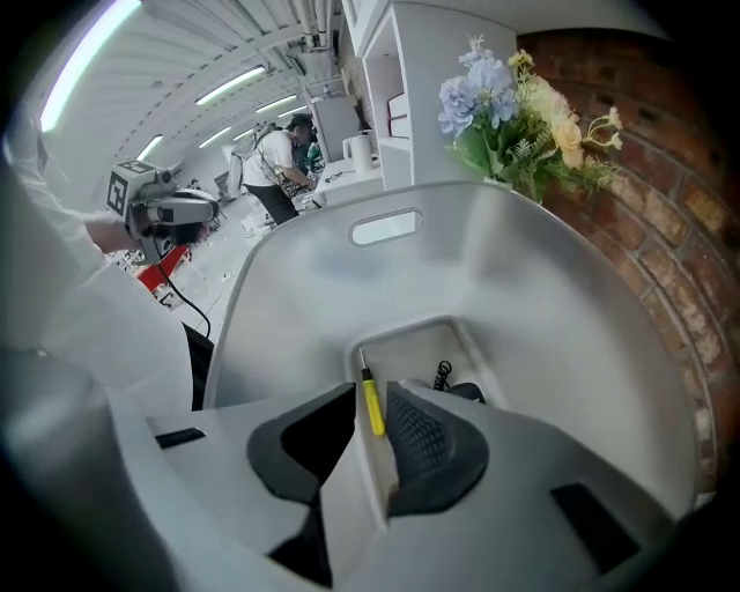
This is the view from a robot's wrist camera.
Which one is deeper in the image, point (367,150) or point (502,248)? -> Point (367,150), it's more distant.
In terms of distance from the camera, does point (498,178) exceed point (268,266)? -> yes
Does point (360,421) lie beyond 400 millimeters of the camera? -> no
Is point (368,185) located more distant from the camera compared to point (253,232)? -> no
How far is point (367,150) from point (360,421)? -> It comes to 1514 millimeters.
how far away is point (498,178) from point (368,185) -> That's roughly 1057 millimeters.
